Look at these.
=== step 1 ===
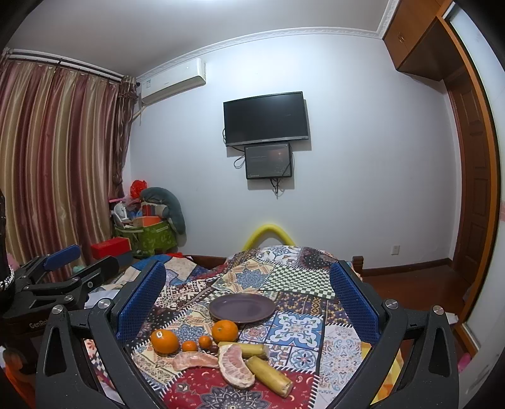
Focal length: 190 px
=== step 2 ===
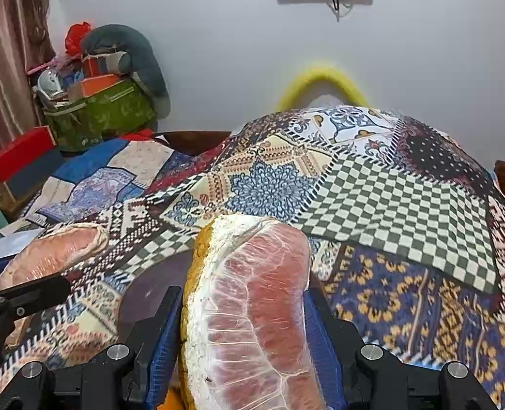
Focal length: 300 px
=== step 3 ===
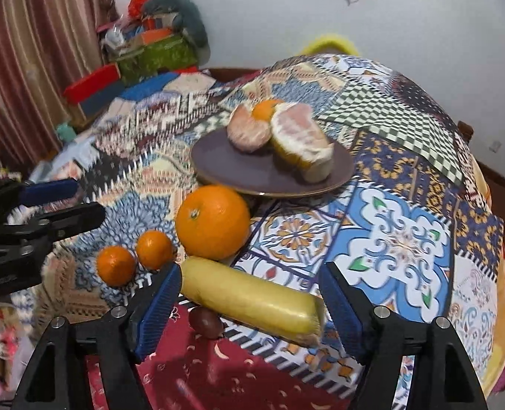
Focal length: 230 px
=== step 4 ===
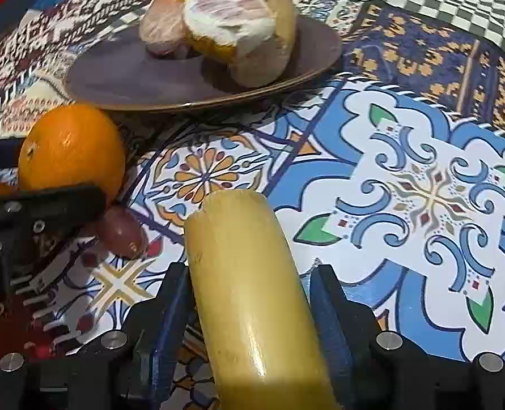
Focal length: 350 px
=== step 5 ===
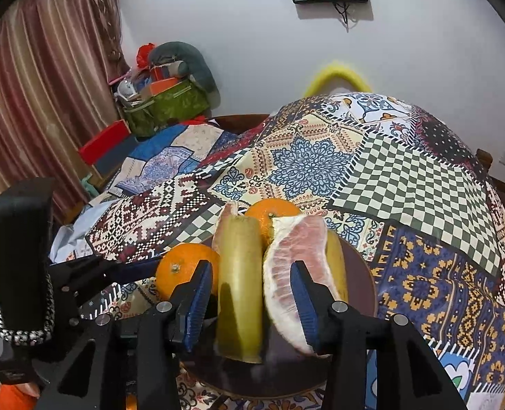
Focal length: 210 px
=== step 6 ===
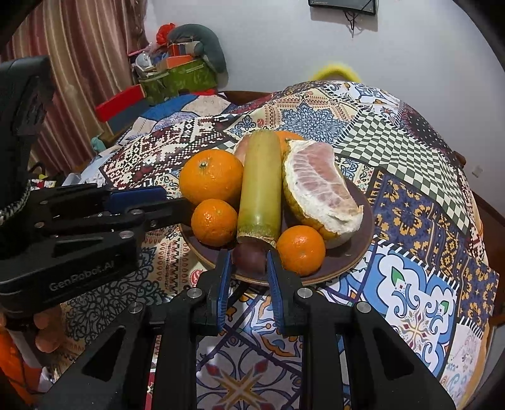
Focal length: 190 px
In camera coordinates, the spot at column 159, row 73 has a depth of 1.1m.
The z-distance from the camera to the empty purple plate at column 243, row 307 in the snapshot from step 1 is 0.5m.
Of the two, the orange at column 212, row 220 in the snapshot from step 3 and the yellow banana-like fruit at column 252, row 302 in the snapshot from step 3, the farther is the orange.
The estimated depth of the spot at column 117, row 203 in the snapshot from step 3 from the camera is 0.2m.
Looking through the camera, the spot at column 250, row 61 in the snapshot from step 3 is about 1.4m away.
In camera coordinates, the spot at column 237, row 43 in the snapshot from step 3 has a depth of 1.3m.
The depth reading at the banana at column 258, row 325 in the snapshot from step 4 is 0.1m.
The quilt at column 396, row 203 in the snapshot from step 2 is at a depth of 0.4m.
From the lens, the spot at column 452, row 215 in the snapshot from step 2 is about 0.3m away.
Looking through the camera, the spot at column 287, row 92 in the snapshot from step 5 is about 1.2m away.
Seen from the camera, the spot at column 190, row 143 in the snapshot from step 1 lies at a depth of 1.8m.
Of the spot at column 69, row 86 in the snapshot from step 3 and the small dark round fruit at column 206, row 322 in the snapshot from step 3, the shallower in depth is the small dark round fruit at column 206, row 322 in the snapshot from step 3.
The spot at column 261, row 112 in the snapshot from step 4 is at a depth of 0.2m.
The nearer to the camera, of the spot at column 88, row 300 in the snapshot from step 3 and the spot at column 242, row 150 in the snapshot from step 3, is the spot at column 88, row 300 in the snapshot from step 3.
